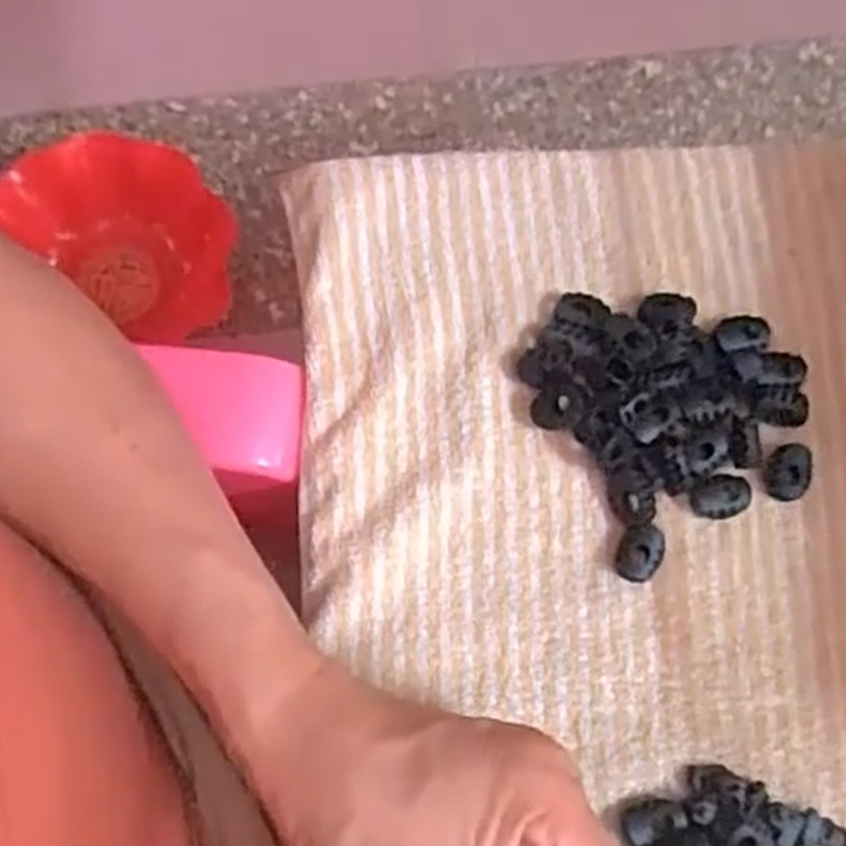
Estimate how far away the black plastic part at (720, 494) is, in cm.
38.6
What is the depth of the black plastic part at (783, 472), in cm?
38.8
